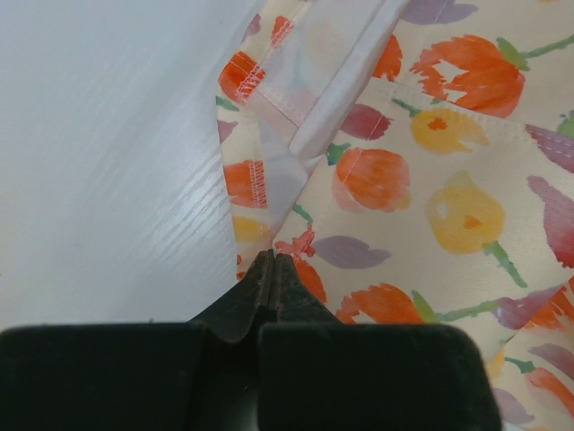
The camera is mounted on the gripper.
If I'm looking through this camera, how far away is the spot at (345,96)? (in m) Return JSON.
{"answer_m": 0.150}
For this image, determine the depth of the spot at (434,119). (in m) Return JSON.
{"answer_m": 0.135}
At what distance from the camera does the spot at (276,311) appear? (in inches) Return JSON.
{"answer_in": 3.2}
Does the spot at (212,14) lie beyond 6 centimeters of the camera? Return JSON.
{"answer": true}
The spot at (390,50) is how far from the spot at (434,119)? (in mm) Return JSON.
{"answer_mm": 37}
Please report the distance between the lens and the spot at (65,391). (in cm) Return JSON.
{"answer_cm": 2.8}
